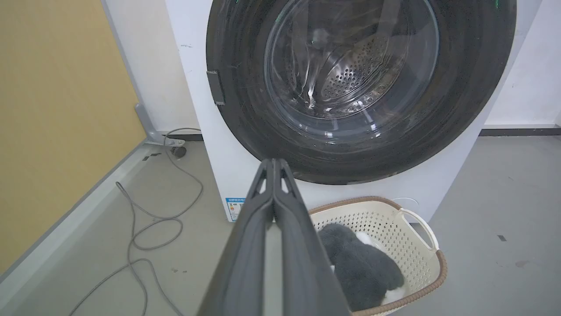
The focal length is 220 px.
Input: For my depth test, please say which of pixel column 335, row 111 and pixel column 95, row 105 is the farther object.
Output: Pixel column 95, row 105
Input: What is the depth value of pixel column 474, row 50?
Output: 32.6 centimetres
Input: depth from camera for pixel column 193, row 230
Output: 71.1 centimetres
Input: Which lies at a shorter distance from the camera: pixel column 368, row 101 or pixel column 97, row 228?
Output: Pixel column 368, row 101
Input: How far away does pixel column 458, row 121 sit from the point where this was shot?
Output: 38.7 centimetres
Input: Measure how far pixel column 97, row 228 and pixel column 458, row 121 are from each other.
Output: 109.6 centimetres
